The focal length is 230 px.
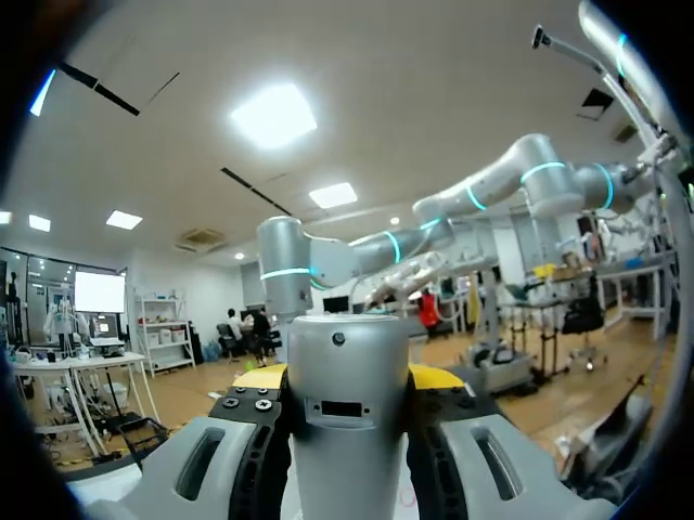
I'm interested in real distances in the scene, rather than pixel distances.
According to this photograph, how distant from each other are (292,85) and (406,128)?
128.8 cm

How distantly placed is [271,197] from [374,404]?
3.376 m

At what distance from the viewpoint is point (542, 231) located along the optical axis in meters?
3.366

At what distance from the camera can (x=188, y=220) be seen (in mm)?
2961

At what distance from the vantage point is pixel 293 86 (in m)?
1.256

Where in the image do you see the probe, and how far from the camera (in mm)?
[347,401], 70 mm

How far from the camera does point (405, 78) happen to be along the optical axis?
1.378 m

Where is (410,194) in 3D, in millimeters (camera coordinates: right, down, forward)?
(973, -1239, 3641)

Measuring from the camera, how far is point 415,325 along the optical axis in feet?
6.042

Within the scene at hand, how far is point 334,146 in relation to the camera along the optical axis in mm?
2234

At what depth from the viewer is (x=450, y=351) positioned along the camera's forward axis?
300.6 centimetres

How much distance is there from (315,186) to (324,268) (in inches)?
111.29

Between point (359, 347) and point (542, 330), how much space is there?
2148 millimetres

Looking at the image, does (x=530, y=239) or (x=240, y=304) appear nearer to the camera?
(x=530, y=239)

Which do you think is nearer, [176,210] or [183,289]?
[176,210]

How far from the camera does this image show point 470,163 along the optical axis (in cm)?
272.1

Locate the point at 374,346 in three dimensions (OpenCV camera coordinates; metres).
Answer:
(0.007, 0.026, 0.074)

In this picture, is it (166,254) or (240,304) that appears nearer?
(166,254)
